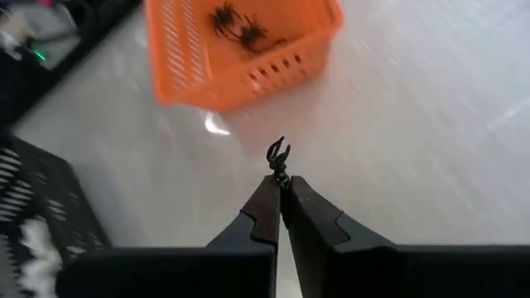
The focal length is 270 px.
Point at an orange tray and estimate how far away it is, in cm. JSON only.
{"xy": [195, 66], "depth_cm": 20.3}
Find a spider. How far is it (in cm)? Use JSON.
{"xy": [221, 17], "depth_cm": 22.1}
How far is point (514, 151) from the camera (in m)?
0.138
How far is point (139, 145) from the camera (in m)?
0.225
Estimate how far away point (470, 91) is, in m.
0.152
